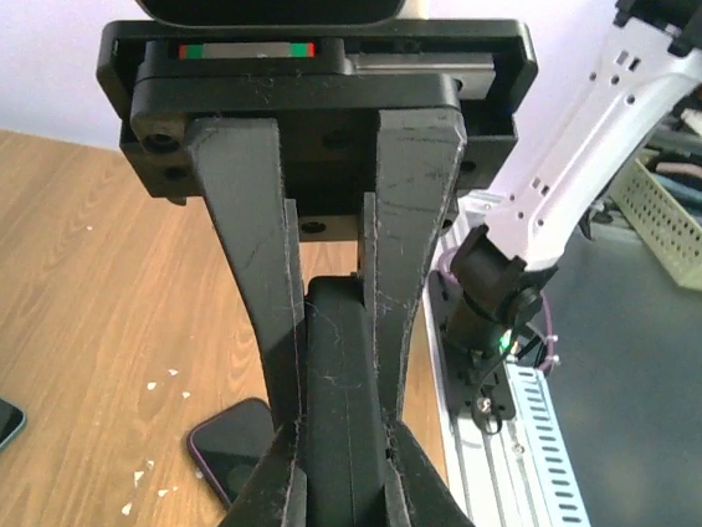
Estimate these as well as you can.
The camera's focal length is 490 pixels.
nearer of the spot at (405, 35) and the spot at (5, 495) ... The spot at (405, 35).
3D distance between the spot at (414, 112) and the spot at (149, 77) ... 57 millimetres.
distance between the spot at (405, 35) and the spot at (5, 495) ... 409 millimetres.
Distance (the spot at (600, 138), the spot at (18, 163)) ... 640 millimetres.
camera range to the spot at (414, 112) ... 103 millimetres.
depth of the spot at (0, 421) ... 366 millimetres.
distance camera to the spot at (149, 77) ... 103 millimetres.
